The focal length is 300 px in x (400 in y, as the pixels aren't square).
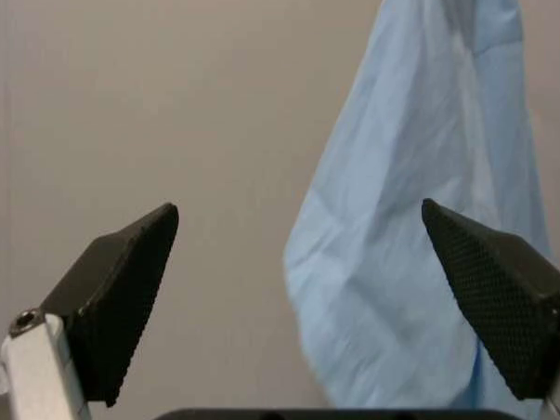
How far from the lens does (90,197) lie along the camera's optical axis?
50.2 cm

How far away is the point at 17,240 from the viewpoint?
1.637 feet

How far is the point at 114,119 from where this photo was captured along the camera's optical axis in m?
0.502

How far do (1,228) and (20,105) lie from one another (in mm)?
159

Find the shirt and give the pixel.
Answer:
(416, 221)

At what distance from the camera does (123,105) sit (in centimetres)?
50.3

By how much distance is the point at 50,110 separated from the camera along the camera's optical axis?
1.635 ft

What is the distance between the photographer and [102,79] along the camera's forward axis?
501 millimetres

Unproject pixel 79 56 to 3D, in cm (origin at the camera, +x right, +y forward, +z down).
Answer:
(-33.7, 49.7, -19.3)

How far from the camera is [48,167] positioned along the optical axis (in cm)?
50.0

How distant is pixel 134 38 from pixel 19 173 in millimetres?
258

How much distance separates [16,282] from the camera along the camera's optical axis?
0.499 metres

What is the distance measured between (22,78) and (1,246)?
0.216 metres

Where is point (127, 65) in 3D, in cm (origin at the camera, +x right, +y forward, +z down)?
(-25.6, 50.2, -18.2)

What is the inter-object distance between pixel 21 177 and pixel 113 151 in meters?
0.160
